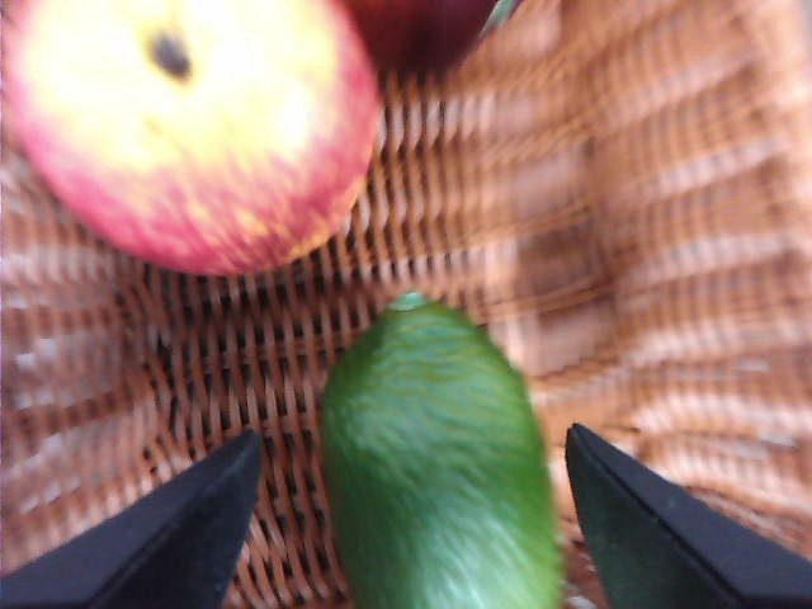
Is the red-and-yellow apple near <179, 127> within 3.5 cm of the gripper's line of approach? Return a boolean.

false

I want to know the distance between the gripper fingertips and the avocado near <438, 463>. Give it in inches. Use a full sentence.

The avocado near <438, 463> is located 0.3 in from the end effector's fingertips.

